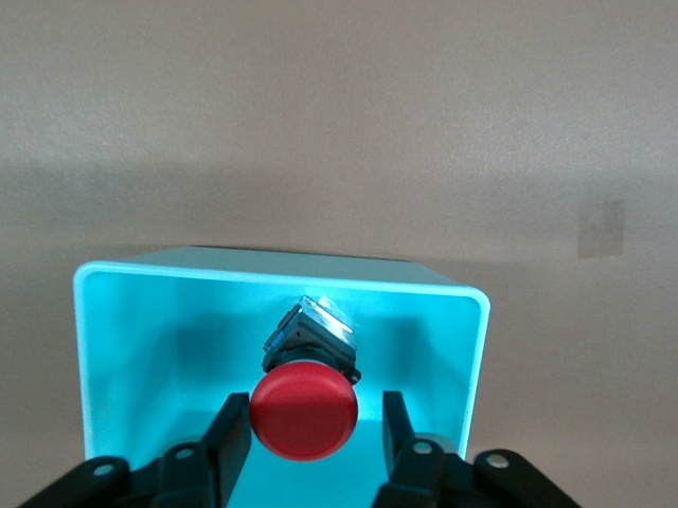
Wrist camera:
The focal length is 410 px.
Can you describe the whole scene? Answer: A black push-button with a red cap is in front of the camera, between two black gripper fingers. Behind it is an open bright blue bin, set against a plain greyish-brown surface.
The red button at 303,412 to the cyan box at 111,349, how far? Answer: 0.080 m
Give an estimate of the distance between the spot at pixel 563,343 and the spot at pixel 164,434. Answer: 0.217 m
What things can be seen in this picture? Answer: A push-button, a bin, gripper fingers and a plain surface.
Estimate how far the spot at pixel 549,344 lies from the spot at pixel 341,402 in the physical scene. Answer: 0.143 m
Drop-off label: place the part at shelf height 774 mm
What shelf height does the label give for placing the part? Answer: 774 mm
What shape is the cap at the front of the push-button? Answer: The cap is round, like a disc.
